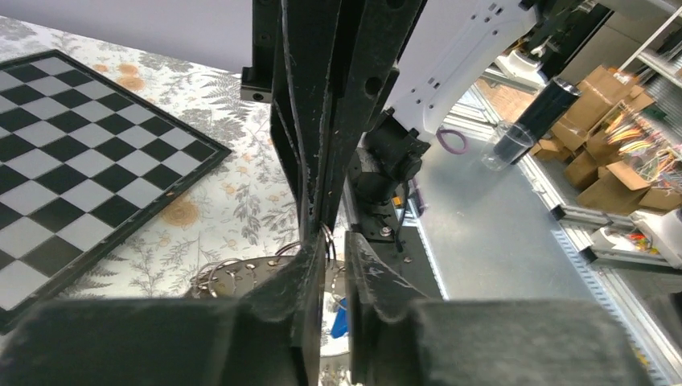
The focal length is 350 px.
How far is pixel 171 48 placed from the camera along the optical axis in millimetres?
662

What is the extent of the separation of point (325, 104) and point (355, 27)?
0.103 feet

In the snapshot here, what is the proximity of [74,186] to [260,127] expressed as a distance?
29.5cm

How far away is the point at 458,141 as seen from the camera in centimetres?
84.0

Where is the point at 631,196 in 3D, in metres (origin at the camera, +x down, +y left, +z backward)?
(-0.001, -2.065, -2.442)

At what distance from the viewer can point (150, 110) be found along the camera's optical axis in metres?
0.508

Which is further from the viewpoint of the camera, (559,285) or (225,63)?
(225,63)

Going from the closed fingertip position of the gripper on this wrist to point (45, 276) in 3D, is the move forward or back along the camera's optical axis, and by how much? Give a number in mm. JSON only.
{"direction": "forward", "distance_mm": 166}

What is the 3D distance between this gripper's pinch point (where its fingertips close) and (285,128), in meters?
0.062

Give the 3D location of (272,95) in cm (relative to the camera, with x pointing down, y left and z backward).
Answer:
(-5.2, 3.6, -17.7)

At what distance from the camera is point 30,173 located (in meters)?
0.376

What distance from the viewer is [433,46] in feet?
2.441

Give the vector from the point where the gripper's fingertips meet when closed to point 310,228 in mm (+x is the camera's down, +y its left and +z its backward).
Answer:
(-4, 12, -6)

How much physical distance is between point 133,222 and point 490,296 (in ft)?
1.635

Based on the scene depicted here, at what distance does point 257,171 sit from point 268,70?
36.1 centimetres

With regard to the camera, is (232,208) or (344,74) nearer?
(344,74)

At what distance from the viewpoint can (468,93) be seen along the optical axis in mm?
1090

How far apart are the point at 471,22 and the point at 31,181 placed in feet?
1.754

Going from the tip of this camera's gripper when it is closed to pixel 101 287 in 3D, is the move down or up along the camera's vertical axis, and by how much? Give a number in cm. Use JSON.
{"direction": "down", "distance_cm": 7.3}

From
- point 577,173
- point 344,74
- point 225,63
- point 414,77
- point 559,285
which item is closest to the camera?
point 344,74

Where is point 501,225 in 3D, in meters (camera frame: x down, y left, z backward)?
(0.056, -0.308, -0.669)

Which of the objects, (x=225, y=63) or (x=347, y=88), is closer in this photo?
(x=347, y=88)

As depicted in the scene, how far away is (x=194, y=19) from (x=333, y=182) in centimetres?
63.7

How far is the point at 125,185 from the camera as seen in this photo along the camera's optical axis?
409 mm

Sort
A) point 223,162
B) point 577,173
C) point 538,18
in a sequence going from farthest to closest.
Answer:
point 577,173
point 223,162
point 538,18

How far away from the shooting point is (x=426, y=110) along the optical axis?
458 mm

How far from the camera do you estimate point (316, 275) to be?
9.7cm
